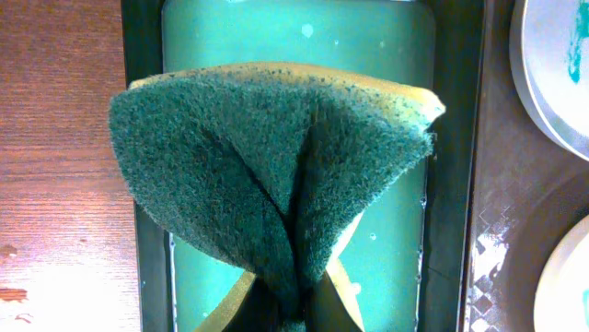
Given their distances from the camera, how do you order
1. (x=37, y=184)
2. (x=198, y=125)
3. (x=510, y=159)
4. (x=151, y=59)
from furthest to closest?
(x=510, y=159), (x=37, y=184), (x=151, y=59), (x=198, y=125)

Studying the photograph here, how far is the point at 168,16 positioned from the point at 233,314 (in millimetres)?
182

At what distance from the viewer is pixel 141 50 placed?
0.158m

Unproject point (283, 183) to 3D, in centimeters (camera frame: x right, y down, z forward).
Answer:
(-0.3, 0.4, 6.9)

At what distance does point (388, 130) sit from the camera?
6.1cm

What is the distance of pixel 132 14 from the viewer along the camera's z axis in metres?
0.149

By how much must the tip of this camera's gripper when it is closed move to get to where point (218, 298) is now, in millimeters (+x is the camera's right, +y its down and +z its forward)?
(-52, 57, 109)

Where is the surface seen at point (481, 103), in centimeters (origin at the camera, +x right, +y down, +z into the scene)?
(10.4, -3.5, 16.5)

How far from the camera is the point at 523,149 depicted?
0.218 m

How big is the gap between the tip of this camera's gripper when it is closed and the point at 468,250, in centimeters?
13.2

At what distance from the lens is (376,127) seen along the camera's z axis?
61mm

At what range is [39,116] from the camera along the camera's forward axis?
0.185m

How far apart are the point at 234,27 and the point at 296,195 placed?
15.3cm

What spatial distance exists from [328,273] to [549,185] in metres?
0.237

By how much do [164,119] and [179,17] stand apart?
14.7 cm

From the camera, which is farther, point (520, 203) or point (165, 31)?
point (520, 203)

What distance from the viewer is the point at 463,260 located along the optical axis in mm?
177

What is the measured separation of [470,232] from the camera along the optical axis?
17.4 cm

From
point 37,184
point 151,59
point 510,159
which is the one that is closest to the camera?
point 151,59

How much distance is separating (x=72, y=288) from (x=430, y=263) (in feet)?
0.800

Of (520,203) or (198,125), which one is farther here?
(520,203)

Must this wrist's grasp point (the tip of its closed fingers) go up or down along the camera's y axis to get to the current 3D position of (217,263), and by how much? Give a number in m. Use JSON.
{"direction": "down", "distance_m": 0.032}

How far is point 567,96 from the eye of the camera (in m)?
0.212

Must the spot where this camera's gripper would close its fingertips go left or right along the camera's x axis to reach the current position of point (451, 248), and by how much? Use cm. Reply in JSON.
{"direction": "right", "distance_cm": 9.8}

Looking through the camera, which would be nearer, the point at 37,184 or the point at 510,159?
the point at 37,184

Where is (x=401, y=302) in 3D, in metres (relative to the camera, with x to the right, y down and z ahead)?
(0.078, 0.099, 0.216)

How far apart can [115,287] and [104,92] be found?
5.11 inches
